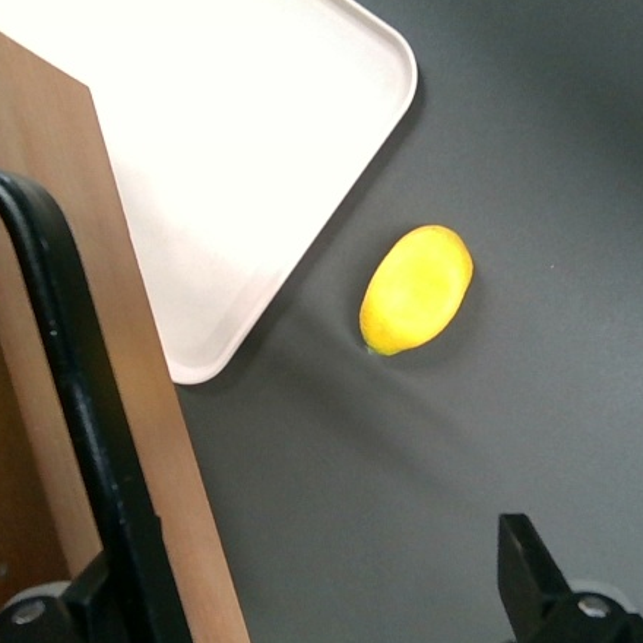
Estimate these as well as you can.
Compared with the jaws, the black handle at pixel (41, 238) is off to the left.
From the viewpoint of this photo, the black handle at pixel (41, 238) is 11.1 centimeters away.
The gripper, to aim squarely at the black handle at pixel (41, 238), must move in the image up.
